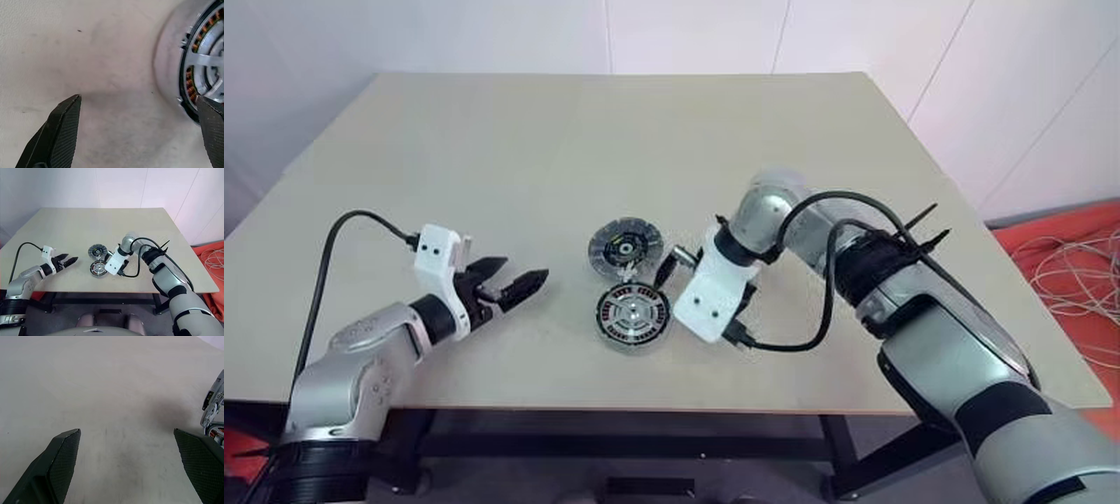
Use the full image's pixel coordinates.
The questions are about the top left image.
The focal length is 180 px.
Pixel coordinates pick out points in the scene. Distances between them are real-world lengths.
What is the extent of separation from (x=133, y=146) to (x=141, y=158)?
16 mm

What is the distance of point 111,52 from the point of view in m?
0.108

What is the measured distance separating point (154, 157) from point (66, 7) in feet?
0.430

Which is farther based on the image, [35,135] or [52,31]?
[52,31]

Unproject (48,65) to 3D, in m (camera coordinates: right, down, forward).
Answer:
(-0.034, -0.010, 0.098)

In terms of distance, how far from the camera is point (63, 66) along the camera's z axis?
0.331ft

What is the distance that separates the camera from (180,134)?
15.3cm

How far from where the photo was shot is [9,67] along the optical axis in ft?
0.299

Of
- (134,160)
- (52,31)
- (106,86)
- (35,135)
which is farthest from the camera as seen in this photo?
(134,160)

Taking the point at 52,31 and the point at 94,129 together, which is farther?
the point at 94,129

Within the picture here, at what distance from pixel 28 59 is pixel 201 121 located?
0.096 m

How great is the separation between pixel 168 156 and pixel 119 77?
3.53 inches

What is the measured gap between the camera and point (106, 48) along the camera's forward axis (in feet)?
0.347

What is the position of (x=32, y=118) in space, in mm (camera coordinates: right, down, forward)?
(-44, 19, 104)

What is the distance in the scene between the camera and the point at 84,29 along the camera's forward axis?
0.098 metres

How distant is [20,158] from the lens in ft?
0.213

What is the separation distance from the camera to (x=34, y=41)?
0.091 metres
